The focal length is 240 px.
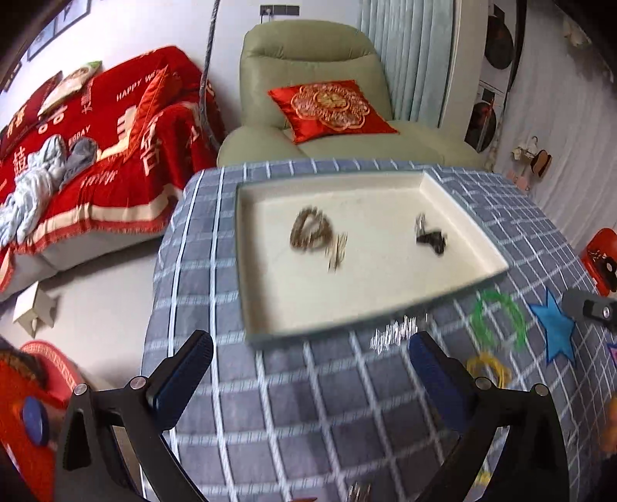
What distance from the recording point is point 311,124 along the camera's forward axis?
73.1cm

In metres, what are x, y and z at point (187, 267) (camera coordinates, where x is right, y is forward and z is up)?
(-0.130, 0.226, -0.003)

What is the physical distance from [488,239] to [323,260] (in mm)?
210

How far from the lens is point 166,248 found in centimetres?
26.1

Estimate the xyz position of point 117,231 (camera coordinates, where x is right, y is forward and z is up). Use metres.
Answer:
(-0.742, 0.684, 0.127)

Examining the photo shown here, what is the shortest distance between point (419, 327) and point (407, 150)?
68.7cm

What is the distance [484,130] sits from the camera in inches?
43.70

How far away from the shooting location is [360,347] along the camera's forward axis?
183 mm

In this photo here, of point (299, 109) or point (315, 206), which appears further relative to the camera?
point (299, 109)

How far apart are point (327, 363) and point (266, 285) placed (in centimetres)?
9.0

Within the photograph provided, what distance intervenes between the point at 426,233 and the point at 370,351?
15.7cm

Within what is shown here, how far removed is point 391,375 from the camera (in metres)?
0.166

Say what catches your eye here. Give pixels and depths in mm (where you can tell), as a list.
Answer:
- cream-lined tray [467, 220]: 267 mm
- red-covered sofa [110, 183]
- gold clip [336, 253]: 244 mm
- silver clip [397, 334]: 189 mm
- bronze coil bracelet [310, 231]
- red cushion [331, 108]: 747 mm

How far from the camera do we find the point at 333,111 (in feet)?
2.445

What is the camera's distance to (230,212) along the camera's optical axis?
11.58 inches

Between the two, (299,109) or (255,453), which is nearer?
(255,453)

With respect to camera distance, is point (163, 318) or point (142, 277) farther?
point (142, 277)

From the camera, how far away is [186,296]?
0.205 metres
